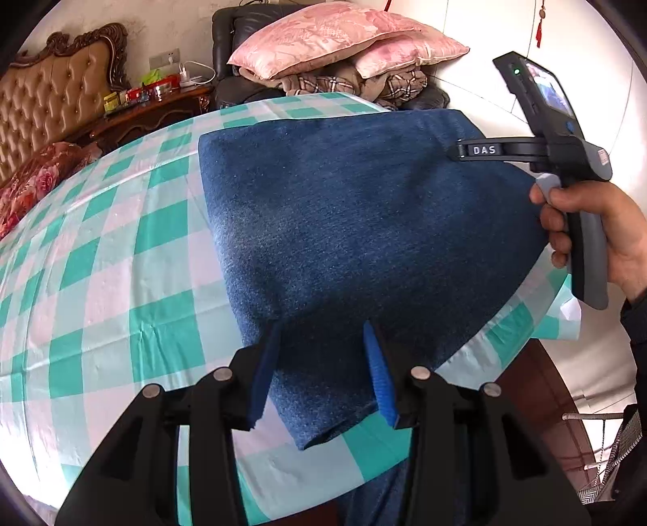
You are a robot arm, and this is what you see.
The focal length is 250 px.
Point to any jeans, then give the depth in centimetres. Not visible? Then just say None. (364, 227), 16 cm
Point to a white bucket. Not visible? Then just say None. None
Can you tell how far point (368, 296) is from the camera? No need to be exact. 14 cm.
